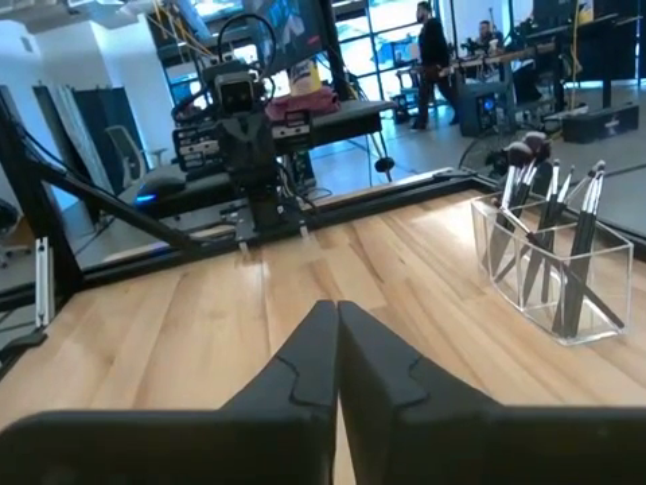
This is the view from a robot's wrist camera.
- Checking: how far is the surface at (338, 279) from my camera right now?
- 56.7 centimeters
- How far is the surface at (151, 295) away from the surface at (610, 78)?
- 494.1 centimeters
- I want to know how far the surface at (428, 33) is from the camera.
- 445.7 centimeters
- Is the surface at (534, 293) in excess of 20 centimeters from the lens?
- Yes
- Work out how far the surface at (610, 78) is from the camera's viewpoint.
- 426.1 centimeters
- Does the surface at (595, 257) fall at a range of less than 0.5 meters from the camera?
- Yes
